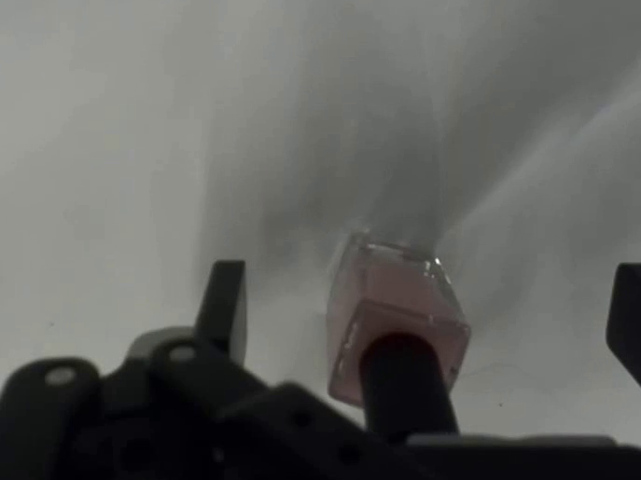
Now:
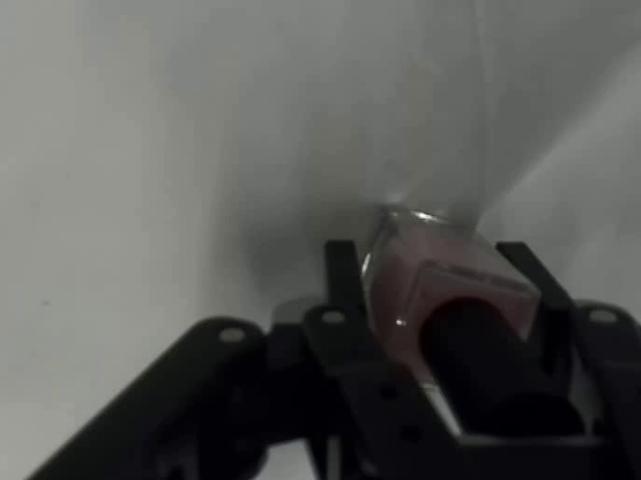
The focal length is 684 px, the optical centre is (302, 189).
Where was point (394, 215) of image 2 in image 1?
[352, 242]
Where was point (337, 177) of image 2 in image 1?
[307, 210]
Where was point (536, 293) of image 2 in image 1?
on the gripper
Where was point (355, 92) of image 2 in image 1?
[320, 134]
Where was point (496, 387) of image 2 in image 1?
[402, 418]
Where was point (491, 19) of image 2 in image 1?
[444, 63]
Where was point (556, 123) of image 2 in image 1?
[512, 156]
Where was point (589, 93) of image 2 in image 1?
[543, 128]
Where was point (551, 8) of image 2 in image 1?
[502, 51]
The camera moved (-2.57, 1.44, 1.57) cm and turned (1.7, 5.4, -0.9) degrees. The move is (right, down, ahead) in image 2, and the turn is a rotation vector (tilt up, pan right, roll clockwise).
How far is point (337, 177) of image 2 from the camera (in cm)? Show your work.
Same point in image 1: (307, 210)
Lens distortion: small
With the camera's turn undone = (307, 210) rotated by (-1.7, -5.4, 0.9) degrees = (242, 230)
Parallax in x = 242 - 337 = -95 px
Pixels from centre = 242 - 302 = -60 px
Depth = (focal length × move right - pixels from centre × move ahead) / parallax = (684 × (-2.57) - (-60) × 1.57) / (-95) = (-1757.88 - (-94.2)) / (-95) = -1663.68 / (-95) = 17.5 cm
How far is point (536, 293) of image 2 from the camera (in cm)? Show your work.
Same point in image 1: it moves with the camera, so can't triangulate
Estimated depth ≈ 13.8 cm
